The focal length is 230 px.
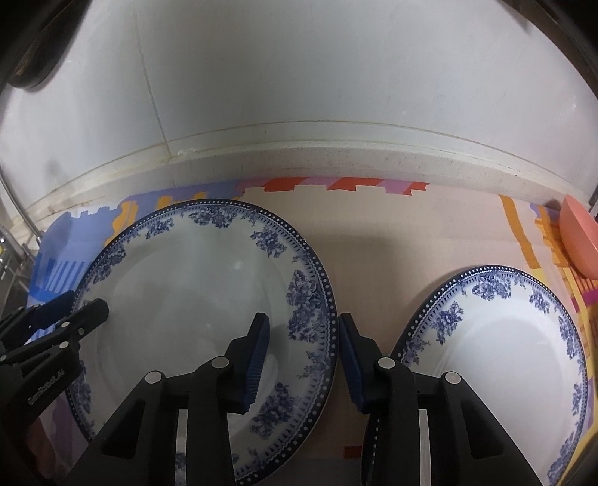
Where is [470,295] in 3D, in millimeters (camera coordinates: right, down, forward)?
(109, 25, 120)

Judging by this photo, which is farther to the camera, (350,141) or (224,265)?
(350,141)

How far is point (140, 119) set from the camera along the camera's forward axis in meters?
0.156

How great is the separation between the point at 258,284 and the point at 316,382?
0.222ft

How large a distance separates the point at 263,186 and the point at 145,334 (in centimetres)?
15.1

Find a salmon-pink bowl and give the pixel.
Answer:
(579, 239)

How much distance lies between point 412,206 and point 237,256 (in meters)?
0.144

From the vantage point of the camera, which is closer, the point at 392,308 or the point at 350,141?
the point at 392,308

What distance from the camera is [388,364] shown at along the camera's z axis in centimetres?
7.3

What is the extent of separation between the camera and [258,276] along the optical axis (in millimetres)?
140

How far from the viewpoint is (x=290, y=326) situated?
11.7 centimetres

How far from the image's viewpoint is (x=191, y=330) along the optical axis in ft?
0.399

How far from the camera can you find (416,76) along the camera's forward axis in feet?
0.425

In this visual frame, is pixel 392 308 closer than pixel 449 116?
Yes

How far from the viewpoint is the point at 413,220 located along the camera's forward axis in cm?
16.6

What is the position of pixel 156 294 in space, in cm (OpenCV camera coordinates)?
(-10.2, 2.6, 13.7)

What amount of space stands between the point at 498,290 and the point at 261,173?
0.219 meters

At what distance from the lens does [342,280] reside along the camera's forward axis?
0.464 ft
